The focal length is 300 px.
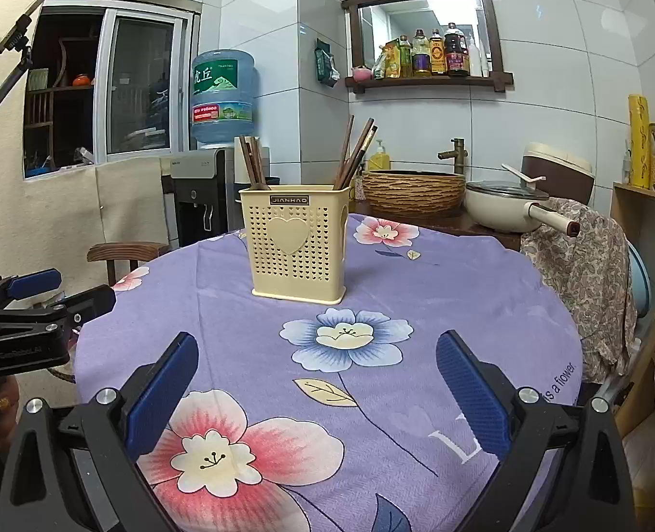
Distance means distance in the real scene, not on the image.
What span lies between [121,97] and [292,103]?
0.746 m

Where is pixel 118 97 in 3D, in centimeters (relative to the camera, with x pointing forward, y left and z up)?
(85.4, 86.4, 68.5)

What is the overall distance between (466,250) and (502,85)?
87.4cm

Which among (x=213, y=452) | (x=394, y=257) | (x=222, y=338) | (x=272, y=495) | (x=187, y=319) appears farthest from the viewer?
(x=394, y=257)

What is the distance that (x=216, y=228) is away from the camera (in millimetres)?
1045

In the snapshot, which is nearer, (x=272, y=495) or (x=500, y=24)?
(x=272, y=495)

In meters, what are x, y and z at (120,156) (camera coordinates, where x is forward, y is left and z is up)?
(0.922, 0.832, 0.431)

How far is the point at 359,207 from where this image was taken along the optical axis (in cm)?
116.7

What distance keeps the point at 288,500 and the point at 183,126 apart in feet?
4.632

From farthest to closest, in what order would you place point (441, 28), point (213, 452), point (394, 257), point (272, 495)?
point (441, 28)
point (394, 257)
point (213, 452)
point (272, 495)

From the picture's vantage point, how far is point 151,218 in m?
1.080

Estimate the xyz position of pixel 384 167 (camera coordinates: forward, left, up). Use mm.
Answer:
(1272, -259, 440)

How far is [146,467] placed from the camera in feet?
0.488

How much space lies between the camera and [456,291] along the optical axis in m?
0.418

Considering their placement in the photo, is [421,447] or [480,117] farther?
[480,117]

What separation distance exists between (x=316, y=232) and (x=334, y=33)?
1.265 metres

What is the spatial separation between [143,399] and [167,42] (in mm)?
1532

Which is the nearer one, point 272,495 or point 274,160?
point 272,495

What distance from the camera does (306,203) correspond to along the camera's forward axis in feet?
1.189

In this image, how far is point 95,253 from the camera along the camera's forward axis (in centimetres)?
60.8

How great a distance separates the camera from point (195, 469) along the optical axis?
0.158 m

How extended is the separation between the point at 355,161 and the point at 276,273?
189 mm

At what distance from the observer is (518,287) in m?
0.396
